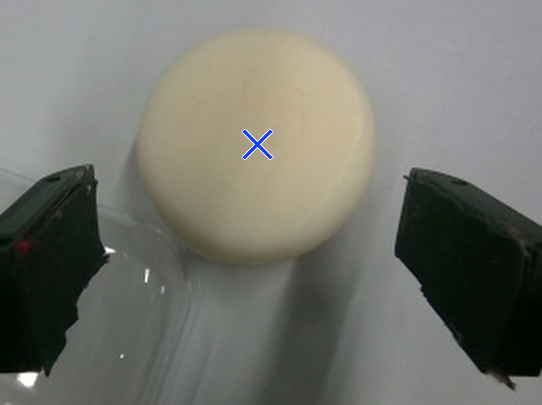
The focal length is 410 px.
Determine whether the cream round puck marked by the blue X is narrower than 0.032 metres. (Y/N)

N.

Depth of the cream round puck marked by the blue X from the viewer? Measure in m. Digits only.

0.105

